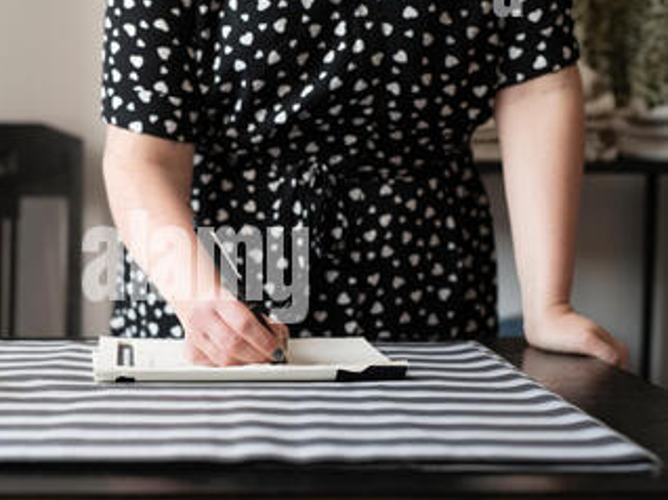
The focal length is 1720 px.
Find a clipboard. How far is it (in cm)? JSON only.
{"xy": [295, 366], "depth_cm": 161.0}
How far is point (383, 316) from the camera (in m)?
2.01
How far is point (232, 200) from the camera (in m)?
2.02
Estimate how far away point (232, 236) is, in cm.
202.2
